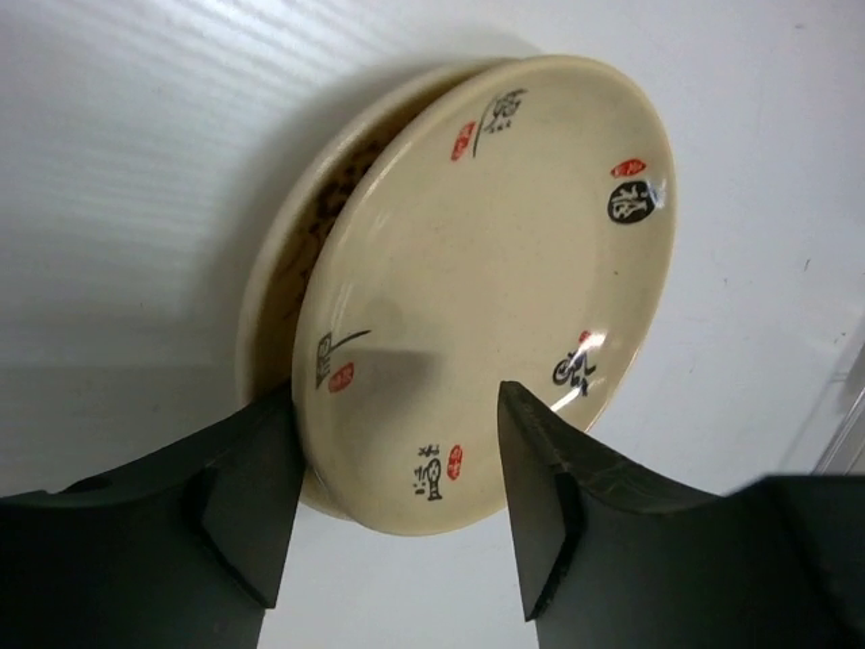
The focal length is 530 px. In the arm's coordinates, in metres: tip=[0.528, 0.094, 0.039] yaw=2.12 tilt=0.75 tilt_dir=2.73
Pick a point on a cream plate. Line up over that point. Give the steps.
Cream plate: at (500, 246)
Where the gripper would land: (388, 377)
Gap right in the image ≈ 0.043 m
Gap up in the image ≈ 0.030 m
Image right, in the arm's axes = (cos(yaw), sin(yaw)) = (cos(2.12), sin(2.12)) = (-0.522, 0.853)
Image up, in the arm's axes = (-sin(yaw), cos(yaw)) = (-0.853, -0.522)
Move = gap right · image right + gap up · image up = 0.043 · (-0.522, 0.853) + 0.030 · (-0.853, -0.522) = (-0.048, 0.021) m
New position = tip + move = (0.528, 0.094) + (-0.048, 0.021) = (0.480, 0.115) m
Length of the move = √((-0.048)² + 0.021²) = 0.052 m
Lined up to begin with (within 0.02 m)? 0.052 ≥ 0.02, so no
